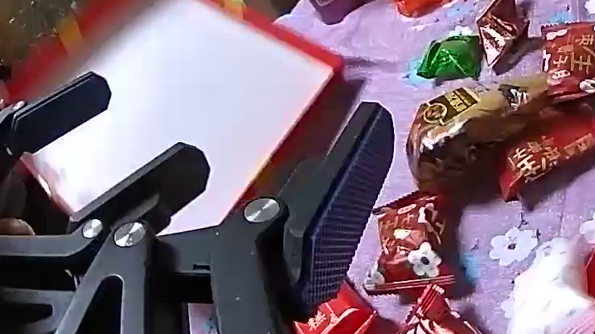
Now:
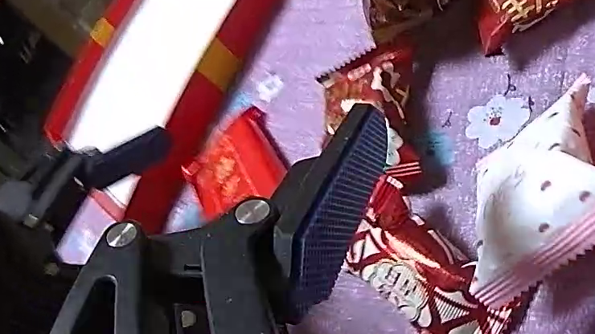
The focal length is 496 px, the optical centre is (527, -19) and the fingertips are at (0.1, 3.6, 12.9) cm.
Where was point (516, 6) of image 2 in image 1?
[527, 166]
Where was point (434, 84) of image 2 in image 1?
[465, 219]
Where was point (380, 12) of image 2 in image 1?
[425, 171]
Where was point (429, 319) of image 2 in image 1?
out of view
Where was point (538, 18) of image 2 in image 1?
[543, 173]
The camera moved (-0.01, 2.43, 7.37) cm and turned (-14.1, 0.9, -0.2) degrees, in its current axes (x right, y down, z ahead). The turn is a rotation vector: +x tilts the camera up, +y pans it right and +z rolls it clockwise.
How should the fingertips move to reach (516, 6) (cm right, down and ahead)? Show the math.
In image 1: (527, 166)
Lens distortion: too large to triangulate
Depth ≈ 19.6 cm
Right of the camera = (x - centre x) * depth / focal length = (516 - 527) * 19.6 / 496 = -0.4 cm
Down from the camera = (y - centre y) * depth / focal length = (6 - (-19)) * 19.6 / 496 = 1.0 cm
Offset = (right, down, depth) - fingertips = (-0.4, 1.0, 19.6) - (0.1, 3.6, 12.9) = (-0.5, -2.6, 6.7) cm
Would closing now pinch that exact spot? no
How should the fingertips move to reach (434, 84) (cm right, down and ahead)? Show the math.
In image 1: (465, 219)
Lens distortion: too large to triangulate
Depth ≈ 21.2 cm
Right of the camera ≈ -4.1 cm
Down from the camera ≈ 4.5 cm
Offset = (right, down, depth) - fingertips = (-4.1, 4.5, 21.2) - (0.1, 3.6, 12.9) = (-4.2, 0.9, 8.3) cm
Would closing now pinch that exact spot? no
